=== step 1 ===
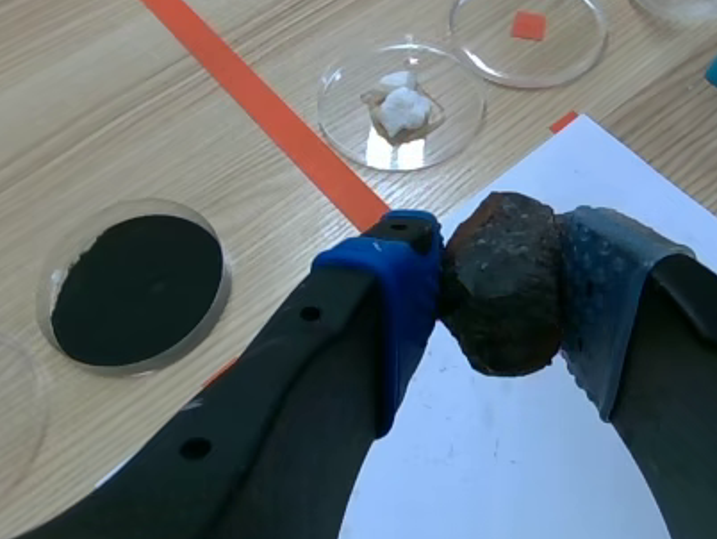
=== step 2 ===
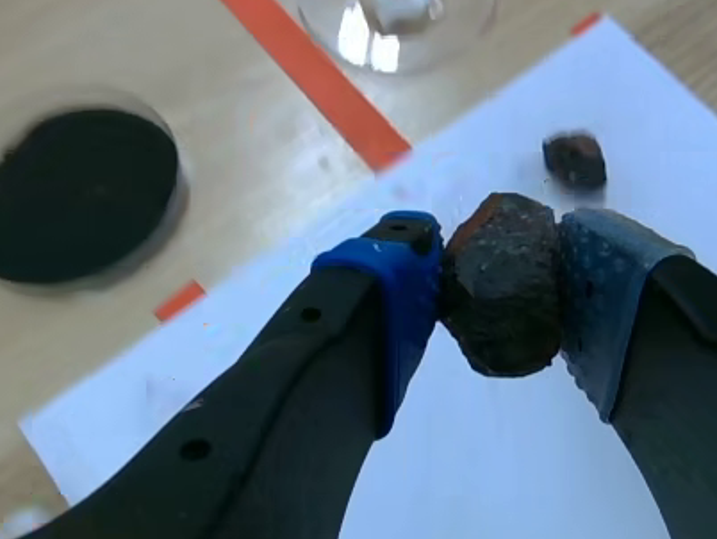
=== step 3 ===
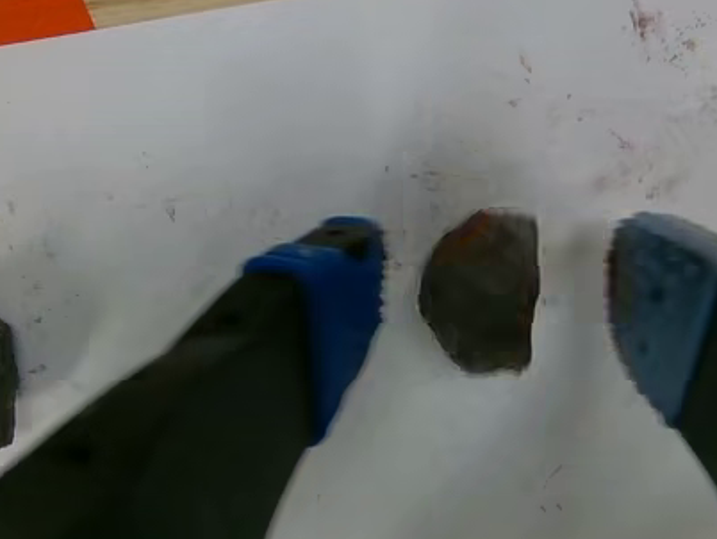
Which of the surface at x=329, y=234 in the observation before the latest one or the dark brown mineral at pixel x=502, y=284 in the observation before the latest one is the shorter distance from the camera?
The dark brown mineral at pixel x=502, y=284 in the observation before the latest one.
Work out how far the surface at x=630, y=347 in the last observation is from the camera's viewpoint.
12.8cm.
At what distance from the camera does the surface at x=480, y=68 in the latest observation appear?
11.1cm.
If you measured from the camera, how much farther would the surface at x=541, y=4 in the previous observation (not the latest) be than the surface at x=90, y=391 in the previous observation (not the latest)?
6.0cm.
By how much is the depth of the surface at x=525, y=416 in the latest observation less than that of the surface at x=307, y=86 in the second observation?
17.1cm.
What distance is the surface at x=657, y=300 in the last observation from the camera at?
11.4cm.
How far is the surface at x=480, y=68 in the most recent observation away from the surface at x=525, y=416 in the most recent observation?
6.9cm.
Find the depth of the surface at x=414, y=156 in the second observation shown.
29.4cm.
